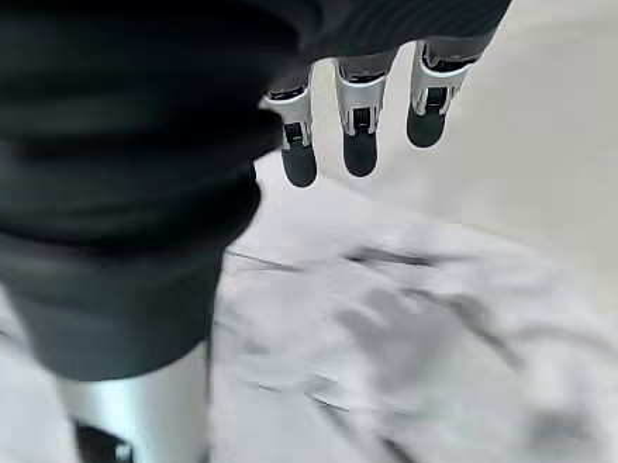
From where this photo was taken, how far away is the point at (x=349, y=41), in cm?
8.2 cm

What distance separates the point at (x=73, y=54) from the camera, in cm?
4.1 cm

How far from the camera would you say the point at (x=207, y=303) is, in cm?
6.6 cm

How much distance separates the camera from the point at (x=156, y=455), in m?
0.071 m

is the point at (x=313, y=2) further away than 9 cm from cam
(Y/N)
N

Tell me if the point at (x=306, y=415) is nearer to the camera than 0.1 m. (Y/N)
N

